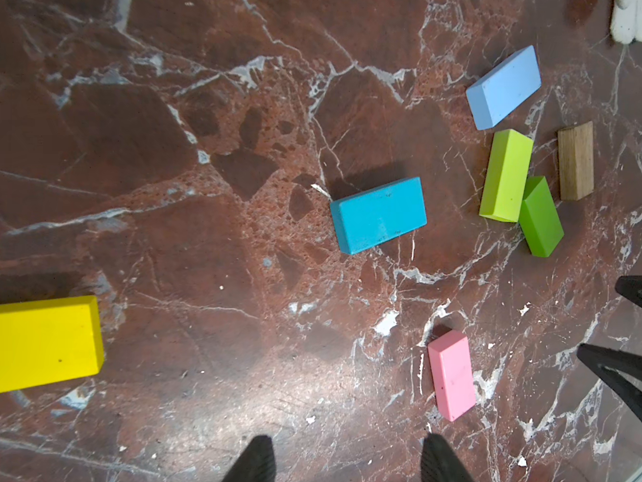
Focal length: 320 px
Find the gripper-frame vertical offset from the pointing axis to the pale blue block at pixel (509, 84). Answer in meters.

0.093 m up

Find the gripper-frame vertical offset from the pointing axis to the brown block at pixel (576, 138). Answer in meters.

0.055 m up

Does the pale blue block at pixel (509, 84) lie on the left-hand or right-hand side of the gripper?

right

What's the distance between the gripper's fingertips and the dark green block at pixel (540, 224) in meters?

0.256 m

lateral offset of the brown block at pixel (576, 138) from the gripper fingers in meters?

0.197 m to the right

